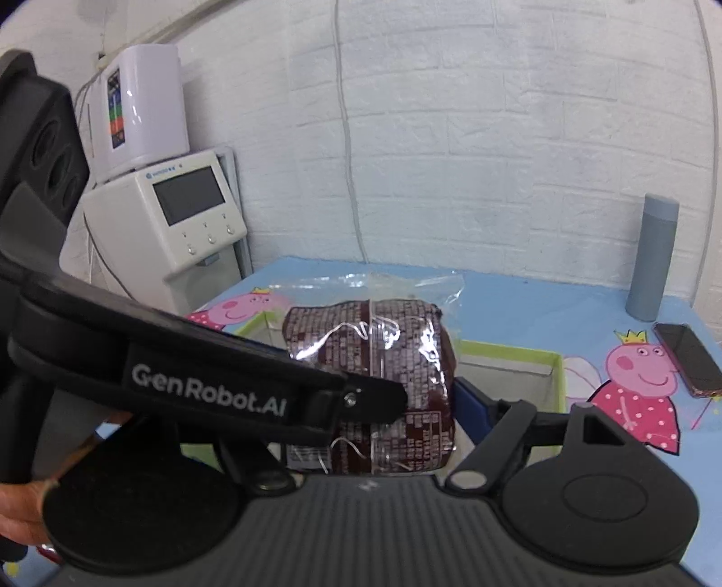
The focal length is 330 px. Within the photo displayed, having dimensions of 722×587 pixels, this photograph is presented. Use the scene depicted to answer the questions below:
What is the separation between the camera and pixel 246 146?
2.155 feet

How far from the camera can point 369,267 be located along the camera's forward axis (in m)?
0.646

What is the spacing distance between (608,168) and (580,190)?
6.5cm

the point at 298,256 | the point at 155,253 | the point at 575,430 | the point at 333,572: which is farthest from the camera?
the point at 298,256

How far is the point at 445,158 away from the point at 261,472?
55.0 cm

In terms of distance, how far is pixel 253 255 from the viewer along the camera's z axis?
79.0 centimetres

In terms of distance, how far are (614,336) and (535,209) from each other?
0.240 metres

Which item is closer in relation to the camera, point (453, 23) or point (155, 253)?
point (453, 23)

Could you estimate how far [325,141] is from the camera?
58.6 centimetres

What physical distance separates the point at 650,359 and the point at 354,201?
56.3 cm

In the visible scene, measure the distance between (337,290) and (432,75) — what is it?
1.568ft

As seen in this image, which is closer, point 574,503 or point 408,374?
point 574,503

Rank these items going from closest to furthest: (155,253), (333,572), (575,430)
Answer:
(333,572) < (575,430) < (155,253)

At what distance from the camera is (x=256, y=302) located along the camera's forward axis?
55.6cm

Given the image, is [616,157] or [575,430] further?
[616,157]

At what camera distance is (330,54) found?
496mm

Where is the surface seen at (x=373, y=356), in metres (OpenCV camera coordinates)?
(0.000, 0.023, 0.136)

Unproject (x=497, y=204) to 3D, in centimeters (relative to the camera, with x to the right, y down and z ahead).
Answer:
(20.7, -15.8, 51.6)

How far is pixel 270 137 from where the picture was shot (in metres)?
0.623

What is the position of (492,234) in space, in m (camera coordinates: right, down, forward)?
(0.204, -0.112, 0.543)

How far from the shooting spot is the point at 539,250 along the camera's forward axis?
52.0cm

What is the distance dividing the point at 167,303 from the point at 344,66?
595 millimetres

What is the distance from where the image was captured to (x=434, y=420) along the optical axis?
126 millimetres
